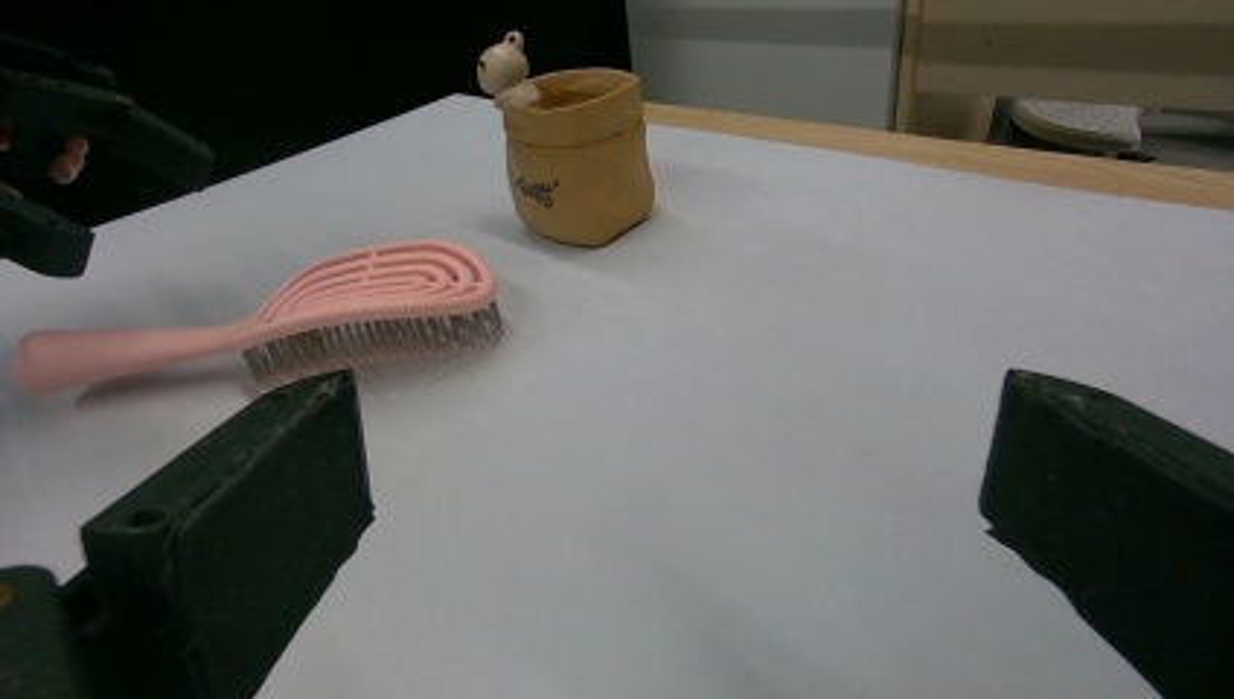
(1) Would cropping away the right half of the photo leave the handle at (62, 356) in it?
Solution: yes
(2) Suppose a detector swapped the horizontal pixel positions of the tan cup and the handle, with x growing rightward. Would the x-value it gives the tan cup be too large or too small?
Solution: too small
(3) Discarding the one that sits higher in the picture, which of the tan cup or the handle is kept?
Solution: the handle
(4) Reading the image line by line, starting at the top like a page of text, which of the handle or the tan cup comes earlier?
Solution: the tan cup
